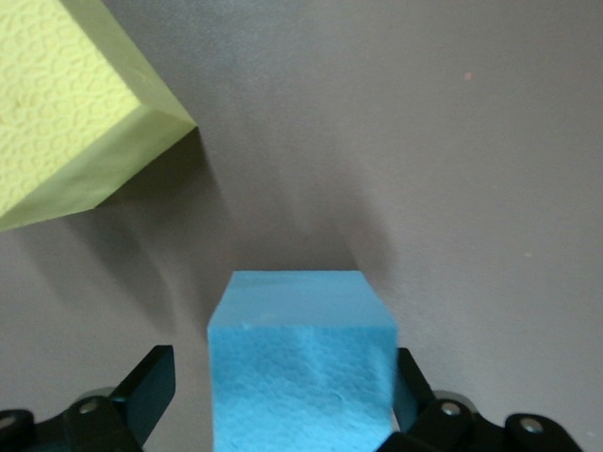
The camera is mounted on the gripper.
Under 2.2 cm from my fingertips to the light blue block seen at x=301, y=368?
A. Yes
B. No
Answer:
B.
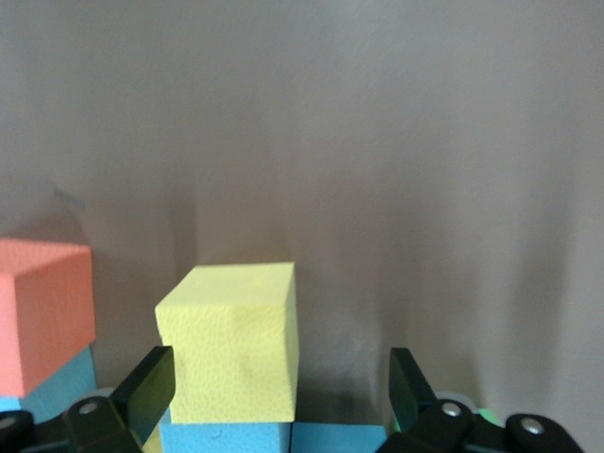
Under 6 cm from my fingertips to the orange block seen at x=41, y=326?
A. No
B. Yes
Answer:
A.
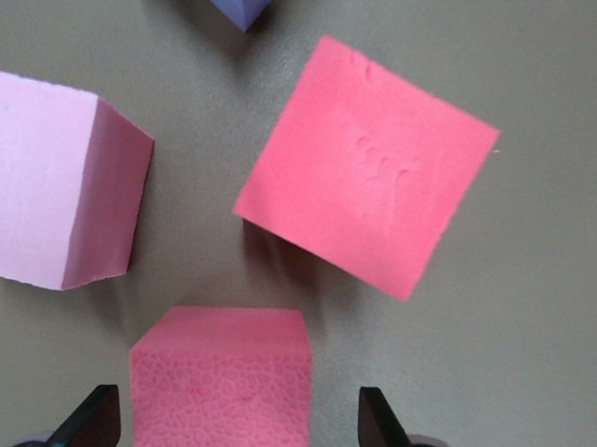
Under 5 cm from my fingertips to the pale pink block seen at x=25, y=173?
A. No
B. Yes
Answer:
A.
